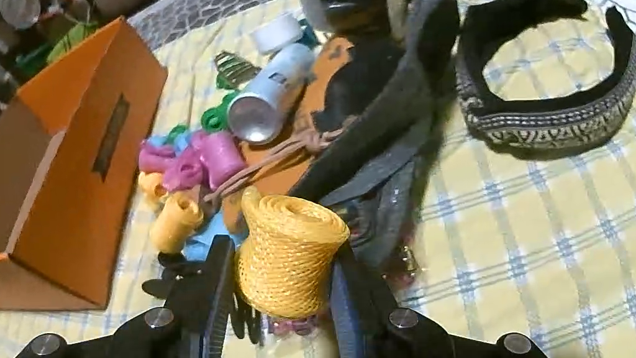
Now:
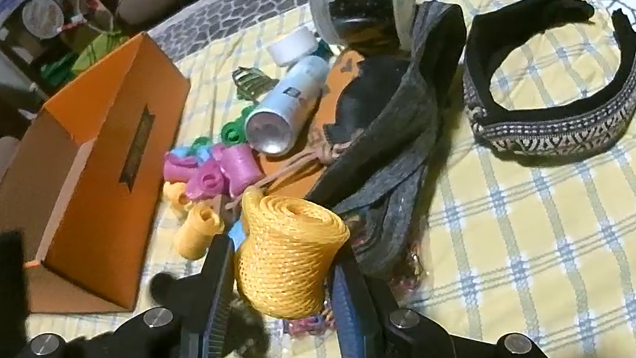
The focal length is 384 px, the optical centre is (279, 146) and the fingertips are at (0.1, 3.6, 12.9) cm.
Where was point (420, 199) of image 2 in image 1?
[414, 190]
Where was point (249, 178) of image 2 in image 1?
[230, 167]
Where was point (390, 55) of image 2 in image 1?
[381, 41]
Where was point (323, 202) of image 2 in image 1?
[315, 196]
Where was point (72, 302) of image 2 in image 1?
[41, 299]
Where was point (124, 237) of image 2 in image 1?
[96, 229]
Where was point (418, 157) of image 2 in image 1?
[412, 147]
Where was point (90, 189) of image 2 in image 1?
[62, 180]
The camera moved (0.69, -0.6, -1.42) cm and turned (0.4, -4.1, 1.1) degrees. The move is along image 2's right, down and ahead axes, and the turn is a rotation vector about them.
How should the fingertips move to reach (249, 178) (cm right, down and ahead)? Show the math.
Same point in image 1: (230, 167)
Lens distortion: small
Without the rotation = (230, 167) rotated by (-0.4, 4.1, -1.1) degrees = (258, 170)
Shift in x = 258 - 249 = 9 px, too small to triangulate
Depth ≈ 24.5 cm
Right of the camera = (x - centre x) × depth / focal length = (249 - 279) × 24.5 / 384 = -1.9 cm
Down from the camera = (y - centre y) × depth / focal length = (178 - 146) × 24.5 / 384 = 2.0 cm
From the fingertips = (right, down, depth) - fingertips = (-1.9, 2.0, 24.5) - (0.1, 3.6, 12.9) = (-2.0, -1.6, 11.6) cm
Between the fingers? no
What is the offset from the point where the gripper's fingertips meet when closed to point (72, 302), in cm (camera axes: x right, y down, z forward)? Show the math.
Same point in image 1: (41, 299)
Lens distortion: too large to triangulate
Depth ≈ 28.1 cm
Right of the camera ≈ -18.2 cm
Down from the camera ≈ 13.7 cm
From the fingertips = (right, down, depth) - fingertips = (-18.2, 13.7, 28.1) - (0.1, 3.6, 12.9) = (-18.3, 10.1, 15.2) cm
Between the fingers? no
